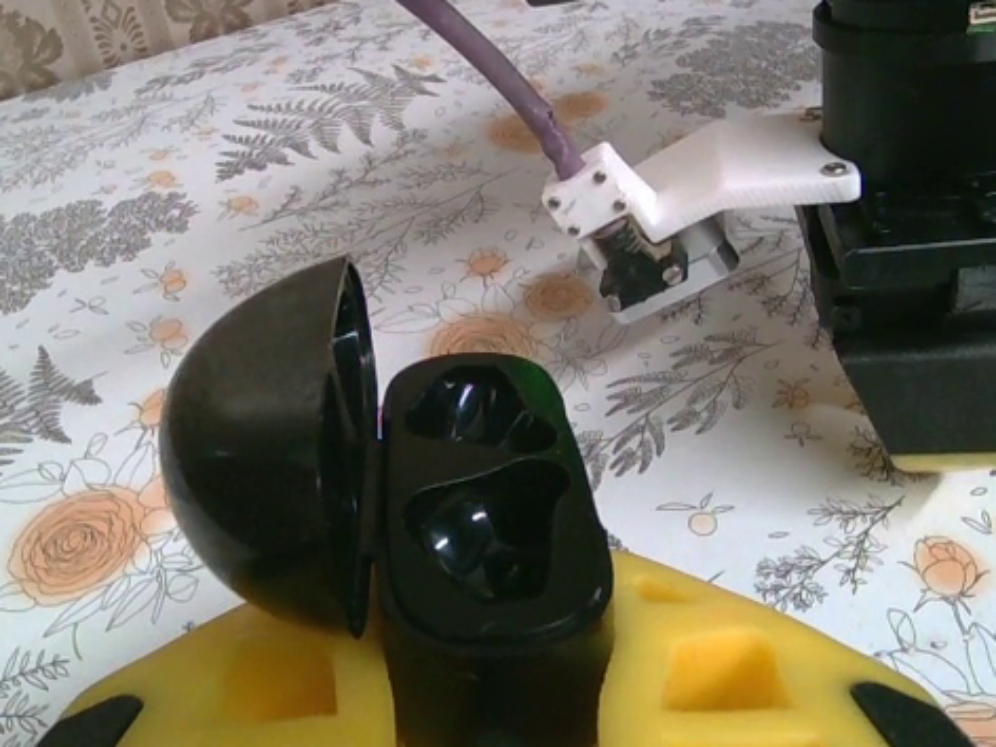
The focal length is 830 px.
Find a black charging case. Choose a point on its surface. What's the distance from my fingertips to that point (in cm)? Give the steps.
Where the fingertips would meet: at (495, 597), depth: about 9.4 cm
Black charging case: at (433, 505), depth: about 7.9 cm
Forward = object depth - fingertip depth = 7.9 - 9.4 = -1.5 cm
Right of the fingertips: about -0.6 cm
Down from the fingertips: about -1.4 cm
Total distance = sqrt(forward^2 + right^2 + down^2) = sqrt((-1.5)^2 + (-0.6)^2 + (-1.4)^2) = 2.1 cm
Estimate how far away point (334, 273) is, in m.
0.087
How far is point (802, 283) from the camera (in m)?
0.327
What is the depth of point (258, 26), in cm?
60.4
